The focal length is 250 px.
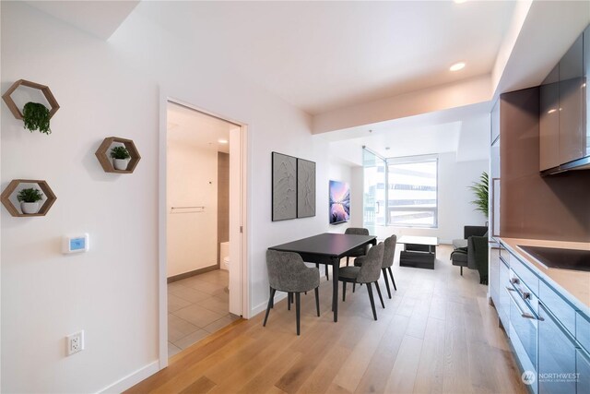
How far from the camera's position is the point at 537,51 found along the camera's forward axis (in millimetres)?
1780

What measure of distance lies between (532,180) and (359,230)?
236 centimetres

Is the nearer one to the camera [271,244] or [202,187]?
[271,244]

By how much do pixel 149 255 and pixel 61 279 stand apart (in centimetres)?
51

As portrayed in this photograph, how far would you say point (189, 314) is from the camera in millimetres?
2922

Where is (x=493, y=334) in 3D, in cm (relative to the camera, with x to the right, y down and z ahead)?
(193, 134, 240)

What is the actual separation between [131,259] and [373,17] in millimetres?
2536

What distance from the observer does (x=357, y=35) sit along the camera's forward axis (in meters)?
2.08

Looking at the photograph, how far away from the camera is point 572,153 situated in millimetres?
1734

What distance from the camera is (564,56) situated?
1.81 meters

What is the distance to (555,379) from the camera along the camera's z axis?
122 cm

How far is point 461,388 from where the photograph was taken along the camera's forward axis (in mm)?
1725

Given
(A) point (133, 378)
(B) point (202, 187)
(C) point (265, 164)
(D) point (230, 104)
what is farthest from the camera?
(B) point (202, 187)

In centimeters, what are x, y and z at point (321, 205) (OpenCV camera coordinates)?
(46, 15, 435)

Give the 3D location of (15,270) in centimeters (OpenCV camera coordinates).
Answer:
(-148, 39, 131)

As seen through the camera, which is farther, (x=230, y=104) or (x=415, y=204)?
(x=415, y=204)

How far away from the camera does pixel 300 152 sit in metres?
3.77

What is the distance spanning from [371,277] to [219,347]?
1692 millimetres

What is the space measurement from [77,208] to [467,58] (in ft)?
11.3

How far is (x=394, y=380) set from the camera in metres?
1.80

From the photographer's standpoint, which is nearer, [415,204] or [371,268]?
[371,268]

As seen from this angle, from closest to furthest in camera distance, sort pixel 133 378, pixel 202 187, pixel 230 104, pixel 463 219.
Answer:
pixel 133 378, pixel 230 104, pixel 202 187, pixel 463 219

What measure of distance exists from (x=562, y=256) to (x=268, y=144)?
2821mm
